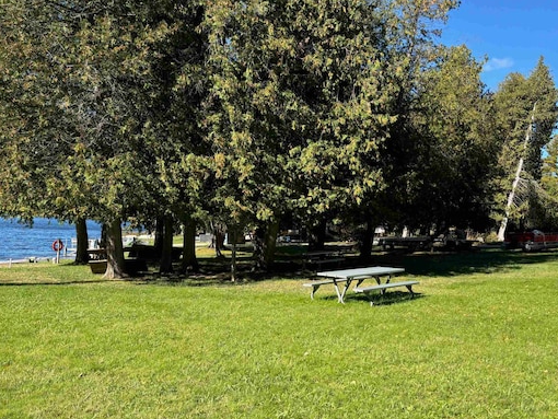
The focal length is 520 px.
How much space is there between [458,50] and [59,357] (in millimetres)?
22448

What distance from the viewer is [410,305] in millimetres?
9470

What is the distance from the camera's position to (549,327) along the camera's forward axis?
7.48 m

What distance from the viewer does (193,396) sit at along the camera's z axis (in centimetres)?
460

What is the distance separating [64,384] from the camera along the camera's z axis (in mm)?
4997

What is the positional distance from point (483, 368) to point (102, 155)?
35.4 ft

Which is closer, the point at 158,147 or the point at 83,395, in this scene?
the point at 83,395

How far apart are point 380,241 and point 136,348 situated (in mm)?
28954

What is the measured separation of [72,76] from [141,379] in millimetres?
9804

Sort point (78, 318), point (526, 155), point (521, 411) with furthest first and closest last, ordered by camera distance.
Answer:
point (526, 155)
point (78, 318)
point (521, 411)

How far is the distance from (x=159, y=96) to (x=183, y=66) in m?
1.02

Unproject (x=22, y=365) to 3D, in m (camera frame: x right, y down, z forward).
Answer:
(-2.74, 1.67, 5.63)

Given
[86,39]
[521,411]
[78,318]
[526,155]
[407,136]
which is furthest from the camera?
[526,155]

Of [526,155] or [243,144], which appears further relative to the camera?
[526,155]

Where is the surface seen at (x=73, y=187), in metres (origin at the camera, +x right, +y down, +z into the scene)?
(-4.91, -0.53, 12.56)

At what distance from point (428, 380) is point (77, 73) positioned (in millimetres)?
11139

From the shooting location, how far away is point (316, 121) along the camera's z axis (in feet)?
44.0

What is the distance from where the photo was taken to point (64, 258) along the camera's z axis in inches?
1182

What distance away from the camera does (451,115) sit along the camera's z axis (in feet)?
77.7

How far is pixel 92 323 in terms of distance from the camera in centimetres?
785

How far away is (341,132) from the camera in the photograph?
531 inches

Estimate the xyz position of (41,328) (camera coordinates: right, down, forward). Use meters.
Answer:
(-3.37, 1.69, 7.47)

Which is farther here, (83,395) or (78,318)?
(78,318)
